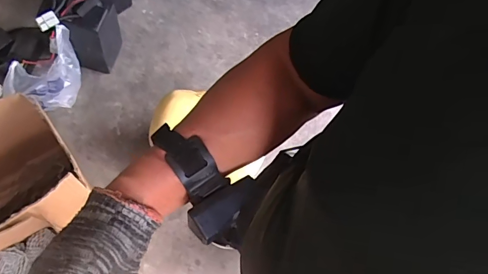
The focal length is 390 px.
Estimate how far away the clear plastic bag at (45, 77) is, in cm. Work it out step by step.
Edges: (58, 24), (58, 109)
Physical span ≈ 30.0 cm
Span in the image = 109 − 24 = 85 px
Distance from the camera = focal length × physical span ÷ span in the image = 390 × 30.0 ÷ 85 = 137.6 cm
